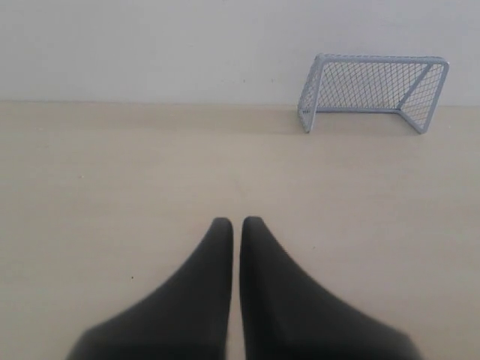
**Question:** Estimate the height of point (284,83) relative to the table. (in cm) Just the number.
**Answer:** 4.4

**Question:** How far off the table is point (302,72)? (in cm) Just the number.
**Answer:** 6.6

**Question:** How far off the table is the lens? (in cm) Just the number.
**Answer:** 26.9

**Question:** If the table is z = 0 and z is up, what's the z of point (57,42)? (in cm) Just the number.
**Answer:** 10.6

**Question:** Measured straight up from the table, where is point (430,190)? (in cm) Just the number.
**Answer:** 0.0

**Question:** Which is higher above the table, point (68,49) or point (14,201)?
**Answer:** point (68,49)

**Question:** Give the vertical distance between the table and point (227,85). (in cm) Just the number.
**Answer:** 3.9

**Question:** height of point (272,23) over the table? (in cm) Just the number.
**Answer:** 14.8

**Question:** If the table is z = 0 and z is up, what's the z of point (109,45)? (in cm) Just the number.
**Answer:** 10.3

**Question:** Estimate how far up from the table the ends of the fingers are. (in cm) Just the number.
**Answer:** 18.0

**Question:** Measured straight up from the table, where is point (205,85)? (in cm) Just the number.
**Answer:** 3.8

